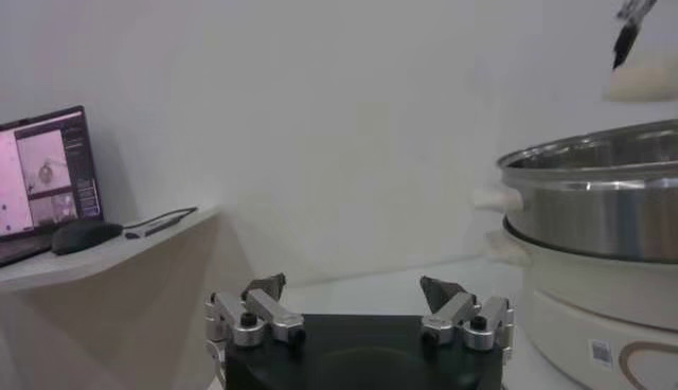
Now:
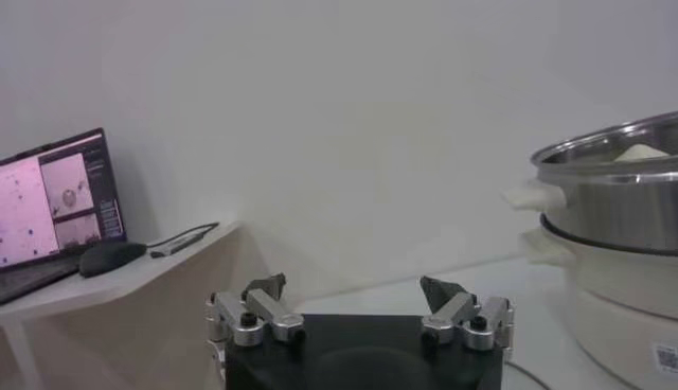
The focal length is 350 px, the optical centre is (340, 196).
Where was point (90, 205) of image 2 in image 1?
[67, 183]
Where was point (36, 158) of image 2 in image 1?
[12, 132]
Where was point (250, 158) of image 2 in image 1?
[232, 145]
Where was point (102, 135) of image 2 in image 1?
[82, 112]
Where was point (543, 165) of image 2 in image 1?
[508, 170]
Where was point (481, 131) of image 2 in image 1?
[459, 133]
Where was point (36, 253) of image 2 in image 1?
[9, 229]
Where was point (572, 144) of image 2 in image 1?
[537, 151]
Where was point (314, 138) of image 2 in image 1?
[296, 129]
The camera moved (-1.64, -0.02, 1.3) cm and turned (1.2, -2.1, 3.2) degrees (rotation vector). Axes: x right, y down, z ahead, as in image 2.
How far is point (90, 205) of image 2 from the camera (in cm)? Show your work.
In image 1: (67, 183)
Lens distortion: small
With the camera's turn undone = (67, 183) rotated by (-1.2, 2.1, -3.2) degrees = (87, 205)
Shift in x = 87 − 90 = -3 px, too small to triangulate
Depth by eye ≈ 72.7 cm
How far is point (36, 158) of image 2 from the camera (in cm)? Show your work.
In image 1: (12, 132)
Lens distortion: small
With the camera's turn undone = (12, 132) rotated by (-1.2, 2.1, -3.2) degrees = (34, 159)
Shift in x = 34 − 36 = -2 px, too small to triangulate
Depth by eye ≈ 75.0 cm
